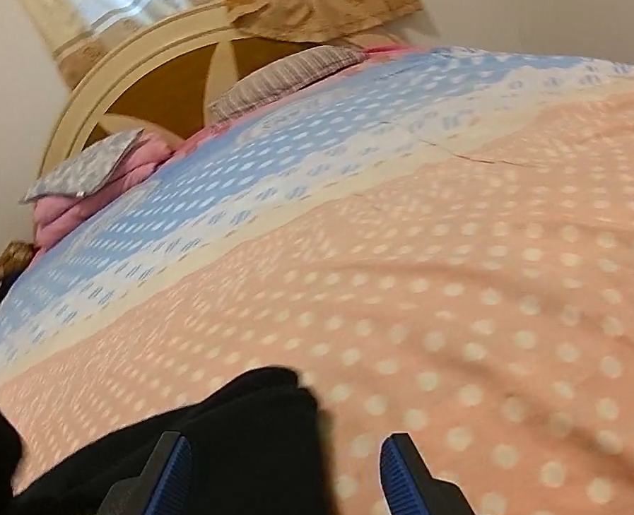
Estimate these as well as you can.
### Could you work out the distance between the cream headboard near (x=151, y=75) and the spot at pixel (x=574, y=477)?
About 201 centimeters.

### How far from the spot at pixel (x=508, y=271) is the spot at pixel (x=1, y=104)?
Roughly 232 centimeters in a straight line.

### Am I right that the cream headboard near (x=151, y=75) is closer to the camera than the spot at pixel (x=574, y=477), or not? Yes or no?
No

